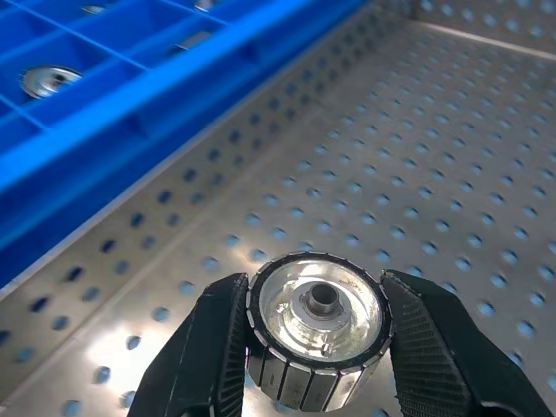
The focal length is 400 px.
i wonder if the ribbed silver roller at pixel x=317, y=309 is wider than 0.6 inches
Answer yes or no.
Yes
